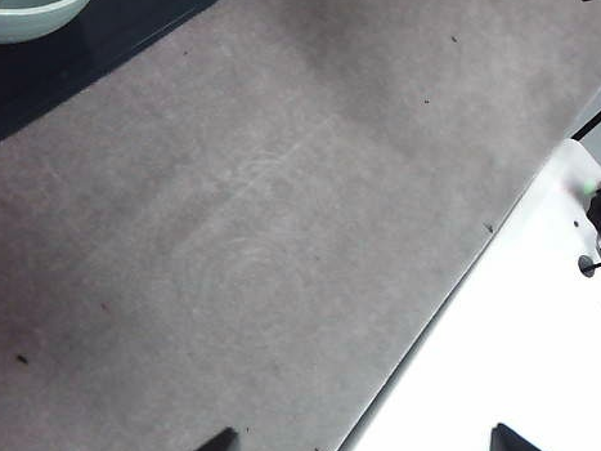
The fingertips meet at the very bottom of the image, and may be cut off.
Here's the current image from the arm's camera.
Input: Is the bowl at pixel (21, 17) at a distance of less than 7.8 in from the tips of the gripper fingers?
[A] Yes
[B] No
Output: [B] No
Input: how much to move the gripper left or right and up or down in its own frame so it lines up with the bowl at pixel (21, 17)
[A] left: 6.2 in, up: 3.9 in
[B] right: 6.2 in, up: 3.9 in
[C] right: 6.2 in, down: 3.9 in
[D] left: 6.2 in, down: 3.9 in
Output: [A] left: 6.2 in, up: 3.9 in
